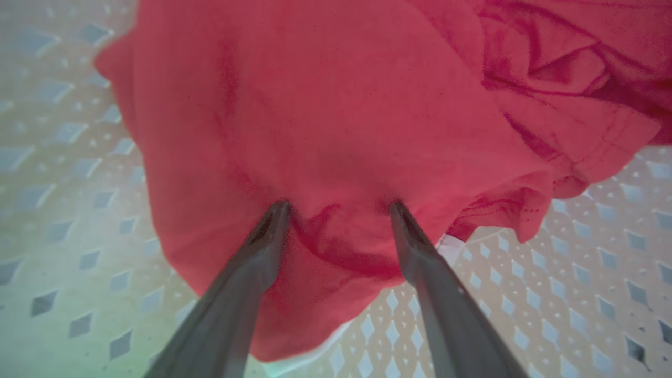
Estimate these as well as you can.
Using depth, how far is the spot at [560, 273] from the spot at [574, 243]? In meters, please.

0.017 m

Using depth, how far is the spot at [569, 218] from the spot at [589, 90]? In meters, please.

0.067 m

Using depth, how far is the spot at [549, 63] from the spot at [562, 32]? In meters, please.

0.012 m

